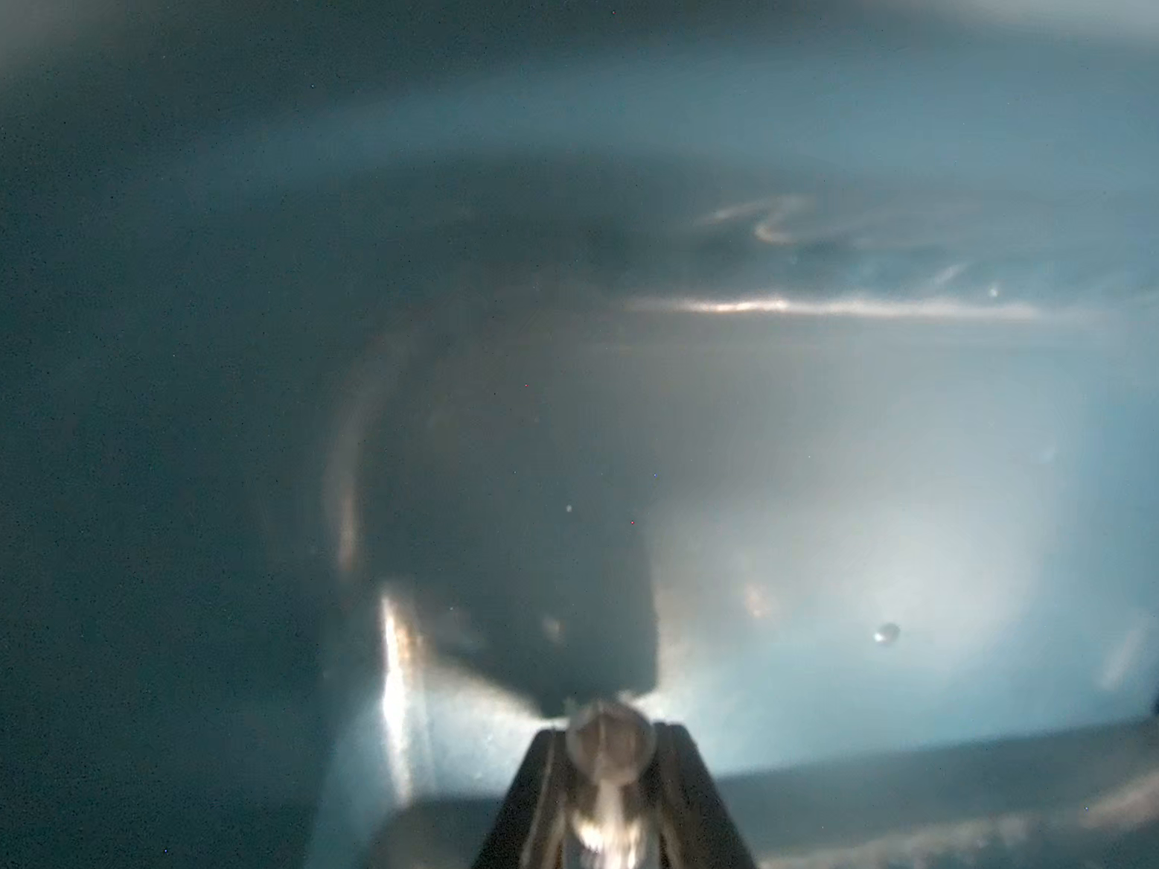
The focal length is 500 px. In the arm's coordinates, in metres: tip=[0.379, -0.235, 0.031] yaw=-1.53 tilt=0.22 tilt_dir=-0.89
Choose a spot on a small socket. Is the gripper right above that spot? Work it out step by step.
Small socket: pixel (607, 773)
Spot straight below the gripper: (617, 735)
Error right in the picture ≈ -0.004 m
Error up in the picture ≈ 0.006 m, after correcting for the viewing angle (in raw pixels, the point is below the landing spot)
Picture right, in the arm's axes = (cos(yaw), sin(yaw)) = (cos(-1.53), sin(-1.53)) = (0.041, -0.999)
Picture up, in the arm's axes = (-sin(yaw), cos(yaw)) = (0.999, 0.041)
Move = error right × picture right + error up × picture up = -0.004 × (0.041, -0.999) + 0.006 × (0.999, 0.041) = (0.006, 0.004) m
New position = tip + move = (0.379, -0.235) + (0.006, 0.004) = (0.385, -0.231) m
Length of the move = √(0.006² + 0.004²) = 0.007 m
Lined up (within 0.02 m)? 0.007 < 0.02, so yes
